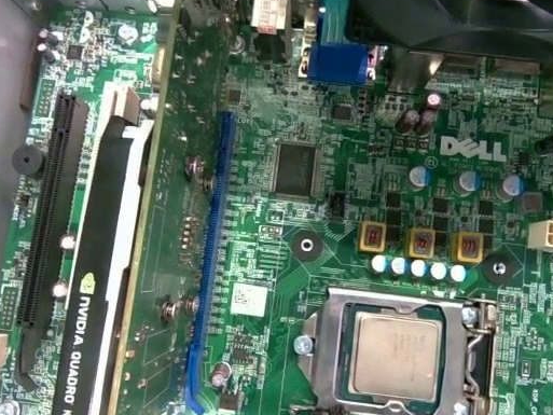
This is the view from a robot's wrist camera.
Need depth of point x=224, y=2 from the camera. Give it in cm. Roughly 14.5 cm.
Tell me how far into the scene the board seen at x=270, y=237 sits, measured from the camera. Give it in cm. Roughly 16.7 cm.
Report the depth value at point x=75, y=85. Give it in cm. Roughly 18.0 cm.
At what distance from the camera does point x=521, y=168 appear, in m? Roughly 0.167 m.
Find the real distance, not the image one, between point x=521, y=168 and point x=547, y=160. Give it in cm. Roughly 1.1 cm.
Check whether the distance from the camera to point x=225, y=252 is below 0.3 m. Yes.
